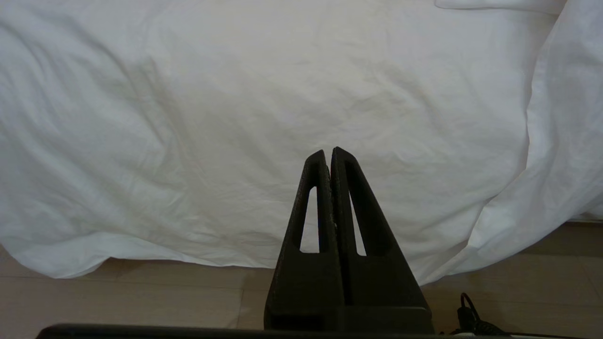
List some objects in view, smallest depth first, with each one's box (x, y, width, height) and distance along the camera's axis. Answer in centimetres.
1. white bed sheet: [0, 0, 592, 283]; 41.1 cm
2. black cable: [451, 293, 60, 43]; 71.9 cm

